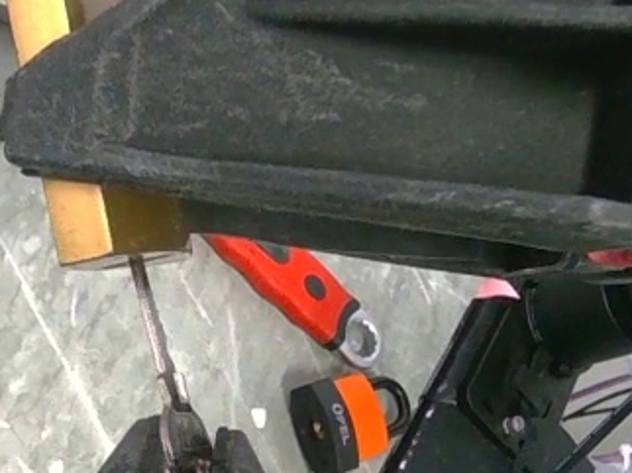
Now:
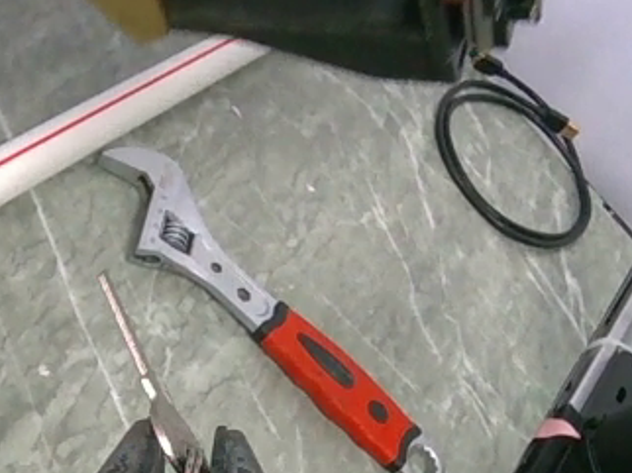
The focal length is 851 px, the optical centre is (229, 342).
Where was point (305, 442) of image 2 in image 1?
[237, 324]
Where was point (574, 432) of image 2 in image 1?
[513, 292]
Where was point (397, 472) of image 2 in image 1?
[335, 349]
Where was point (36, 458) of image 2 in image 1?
out of view
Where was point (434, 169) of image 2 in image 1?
hidden
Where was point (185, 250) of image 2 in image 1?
hidden
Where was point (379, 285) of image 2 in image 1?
hidden
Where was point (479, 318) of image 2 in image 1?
hidden
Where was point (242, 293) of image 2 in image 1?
hidden
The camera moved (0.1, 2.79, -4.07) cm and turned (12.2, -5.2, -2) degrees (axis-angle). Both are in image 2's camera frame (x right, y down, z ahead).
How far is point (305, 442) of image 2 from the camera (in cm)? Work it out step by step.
Match in image 1: (237, 324)
Lens distortion: small
Corrected for the turn = (237, 324) rotated by (-12.2, 5.2, 2) degrees = (313, 509)
Disparity in y = 509 - 442 = 67 px
Pixels from centre = 509 - 342 = 167 px
Depth = (focal length * move down - pixels from centre * move ahead) / disparity = (851 * 2.79 - 167 * (-4.07)) / 67 = (2374.29 - (-679.69)) / 67 = 3053.98 / 67 = 45.6 cm
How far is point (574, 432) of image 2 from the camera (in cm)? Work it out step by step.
Match in image 1: (513, 292)
Lens distortion: small
Corrected for the turn = (513, 292) rotated by (-12.2, 5.2, 2) degrees = (604, 488)
Disparity in y = 488 - 432 = 56 px
Pixels from centre = 488 - 342 = 146 px
Depth = (focal length * move down - pixels from centre * move ahead) / disparity = (851 * 2.79 - 146 * (-4.07)) / 56 = (2374.29 - (-594.22)) / 56 = 2968.51 / 56 = 53.0 cm
